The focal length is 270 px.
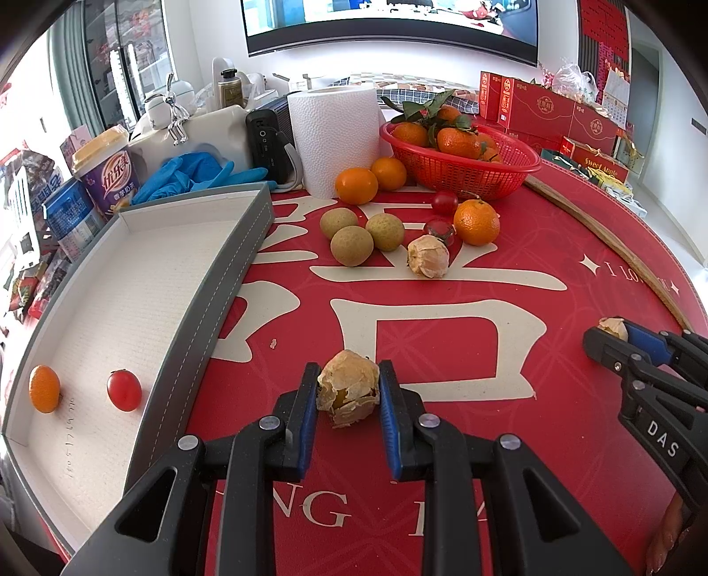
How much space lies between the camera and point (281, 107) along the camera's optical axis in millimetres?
218

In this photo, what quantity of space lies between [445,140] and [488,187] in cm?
5.5

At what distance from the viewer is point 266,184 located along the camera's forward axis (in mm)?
191

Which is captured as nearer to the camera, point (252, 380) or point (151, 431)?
point (151, 431)

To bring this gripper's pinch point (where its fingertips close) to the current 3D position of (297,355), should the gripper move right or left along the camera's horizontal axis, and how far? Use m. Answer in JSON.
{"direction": "left", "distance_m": 0.026}

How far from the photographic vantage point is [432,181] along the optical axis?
0.218 m

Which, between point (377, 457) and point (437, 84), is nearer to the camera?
point (377, 457)

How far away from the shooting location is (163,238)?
219 mm

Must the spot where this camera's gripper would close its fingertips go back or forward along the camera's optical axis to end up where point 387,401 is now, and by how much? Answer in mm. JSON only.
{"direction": "back", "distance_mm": 41}

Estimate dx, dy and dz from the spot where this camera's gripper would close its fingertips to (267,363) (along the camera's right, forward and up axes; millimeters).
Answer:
(-41, 5, 3)

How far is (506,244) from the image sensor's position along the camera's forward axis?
7.24 inches

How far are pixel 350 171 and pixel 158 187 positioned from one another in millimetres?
205

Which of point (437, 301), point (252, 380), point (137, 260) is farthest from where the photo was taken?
point (137, 260)

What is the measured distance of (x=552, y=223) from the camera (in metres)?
0.202

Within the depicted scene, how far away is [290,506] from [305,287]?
0.406ft

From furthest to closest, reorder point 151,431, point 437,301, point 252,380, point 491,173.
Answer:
1. point 491,173
2. point 437,301
3. point 252,380
4. point 151,431

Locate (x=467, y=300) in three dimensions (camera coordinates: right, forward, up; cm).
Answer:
(7.2, 15.3, 0.1)

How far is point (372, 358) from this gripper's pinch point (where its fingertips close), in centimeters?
1.5

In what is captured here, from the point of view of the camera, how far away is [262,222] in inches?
7.57

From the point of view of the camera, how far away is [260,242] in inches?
7.73

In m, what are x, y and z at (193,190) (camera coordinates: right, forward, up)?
(-0.149, 0.218, 0.108)

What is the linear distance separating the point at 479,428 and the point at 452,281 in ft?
0.302

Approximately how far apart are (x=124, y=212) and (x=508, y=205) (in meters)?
0.408

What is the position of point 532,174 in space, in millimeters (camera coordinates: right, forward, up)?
(249, 275, 172)

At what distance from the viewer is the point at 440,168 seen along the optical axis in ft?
0.640

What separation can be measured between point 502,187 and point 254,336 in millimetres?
231

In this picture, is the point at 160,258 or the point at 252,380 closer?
the point at 252,380
